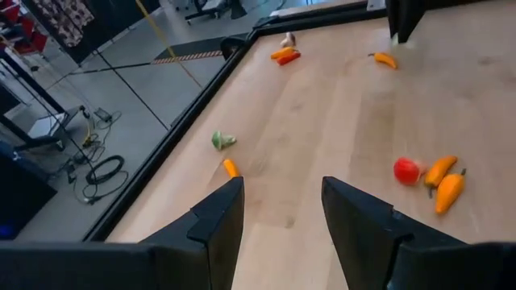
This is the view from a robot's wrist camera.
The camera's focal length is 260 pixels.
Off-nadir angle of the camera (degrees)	49 degrees
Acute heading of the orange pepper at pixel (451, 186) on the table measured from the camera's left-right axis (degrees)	39 degrees
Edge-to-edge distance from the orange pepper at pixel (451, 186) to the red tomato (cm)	1.8 centimetres
